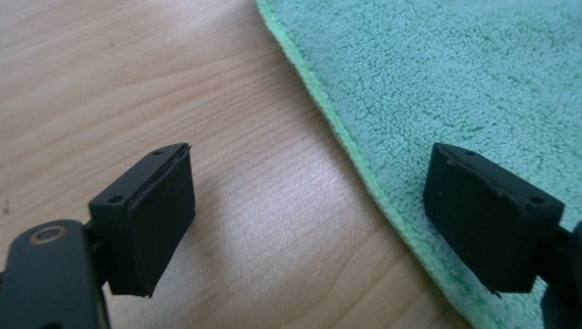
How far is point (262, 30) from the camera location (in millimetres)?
138

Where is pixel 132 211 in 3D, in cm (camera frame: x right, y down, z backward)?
(-3.3, 1.0, -6.3)

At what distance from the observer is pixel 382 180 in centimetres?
9.7

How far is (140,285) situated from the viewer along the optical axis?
0.067 m

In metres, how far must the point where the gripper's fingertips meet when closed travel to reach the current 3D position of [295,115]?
0.024

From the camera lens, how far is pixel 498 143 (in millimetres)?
102

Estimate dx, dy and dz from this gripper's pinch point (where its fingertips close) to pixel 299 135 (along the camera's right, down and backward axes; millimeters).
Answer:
(-6, -14, -4)

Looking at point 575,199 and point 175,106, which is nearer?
point 575,199

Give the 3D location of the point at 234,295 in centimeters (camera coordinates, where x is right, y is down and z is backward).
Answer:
(-1.8, 4.2, -9.4)

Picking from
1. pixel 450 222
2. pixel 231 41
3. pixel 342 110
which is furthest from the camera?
pixel 231 41

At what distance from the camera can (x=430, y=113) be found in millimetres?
107

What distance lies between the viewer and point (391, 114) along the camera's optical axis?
107mm

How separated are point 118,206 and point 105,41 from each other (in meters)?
0.113

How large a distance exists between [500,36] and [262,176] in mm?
114

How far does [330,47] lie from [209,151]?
63 mm

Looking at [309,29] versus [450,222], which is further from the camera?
[309,29]

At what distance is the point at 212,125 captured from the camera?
119mm

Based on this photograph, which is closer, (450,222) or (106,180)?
(450,222)

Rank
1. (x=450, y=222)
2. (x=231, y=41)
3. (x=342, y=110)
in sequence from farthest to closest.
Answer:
1. (x=231, y=41)
2. (x=342, y=110)
3. (x=450, y=222)

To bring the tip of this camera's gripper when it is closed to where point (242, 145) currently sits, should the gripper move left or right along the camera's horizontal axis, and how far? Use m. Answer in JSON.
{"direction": "left", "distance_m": 0.029}

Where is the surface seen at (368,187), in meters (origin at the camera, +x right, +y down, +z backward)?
(0.026, 0.007, -0.099)

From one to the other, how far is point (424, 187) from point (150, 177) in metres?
0.079

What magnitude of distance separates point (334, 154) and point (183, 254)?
0.208 ft

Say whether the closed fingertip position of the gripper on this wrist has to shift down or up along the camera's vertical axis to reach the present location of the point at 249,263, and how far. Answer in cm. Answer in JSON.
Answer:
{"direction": "down", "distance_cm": 3.1}

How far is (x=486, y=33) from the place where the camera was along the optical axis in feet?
0.406

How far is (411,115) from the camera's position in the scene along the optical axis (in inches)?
4.20

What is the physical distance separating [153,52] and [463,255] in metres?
0.143
